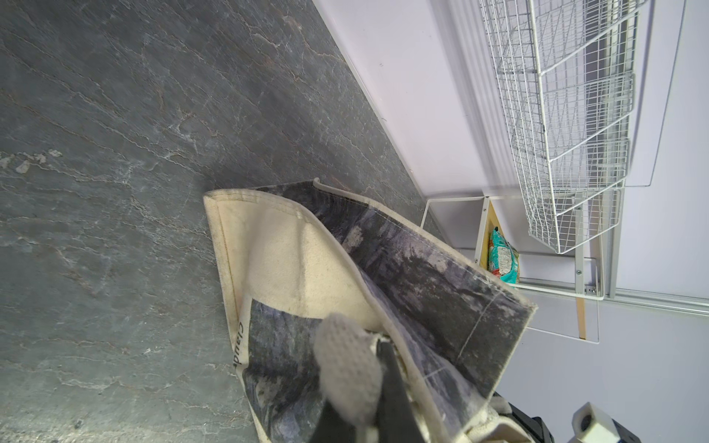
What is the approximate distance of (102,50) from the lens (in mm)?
238

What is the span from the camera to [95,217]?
0.23m

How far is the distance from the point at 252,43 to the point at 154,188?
0.741ft

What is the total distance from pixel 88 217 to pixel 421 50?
0.51 metres

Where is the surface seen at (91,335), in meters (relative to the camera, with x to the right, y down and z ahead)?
(-0.247, 0.101, 0.230)

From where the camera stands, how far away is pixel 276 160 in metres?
0.37

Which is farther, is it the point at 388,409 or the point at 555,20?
the point at 555,20

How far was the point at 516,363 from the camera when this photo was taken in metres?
0.78

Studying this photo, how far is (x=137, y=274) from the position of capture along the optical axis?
0.832 feet

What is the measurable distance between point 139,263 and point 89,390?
10.9 centimetres

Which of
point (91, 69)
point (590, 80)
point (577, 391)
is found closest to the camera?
point (91, 69)

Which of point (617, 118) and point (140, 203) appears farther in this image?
point (617, 118)

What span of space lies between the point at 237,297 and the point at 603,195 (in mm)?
664

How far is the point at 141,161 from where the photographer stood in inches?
10.14

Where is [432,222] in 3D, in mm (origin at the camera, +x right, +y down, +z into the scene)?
(221, 10, 753)

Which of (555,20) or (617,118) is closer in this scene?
(555,20)

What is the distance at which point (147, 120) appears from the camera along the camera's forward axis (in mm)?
262

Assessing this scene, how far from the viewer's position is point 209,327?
301 mm

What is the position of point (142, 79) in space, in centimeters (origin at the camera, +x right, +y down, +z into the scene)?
(-22.6, -13.5, 25.9)

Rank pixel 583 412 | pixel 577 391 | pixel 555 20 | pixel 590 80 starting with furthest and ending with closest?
pixel 577 391
pixel 590 80
pixel 555 20
pixel 583 412

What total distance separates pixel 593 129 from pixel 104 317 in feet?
2.30

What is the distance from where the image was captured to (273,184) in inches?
14.42

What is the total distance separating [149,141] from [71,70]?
2.83 inches
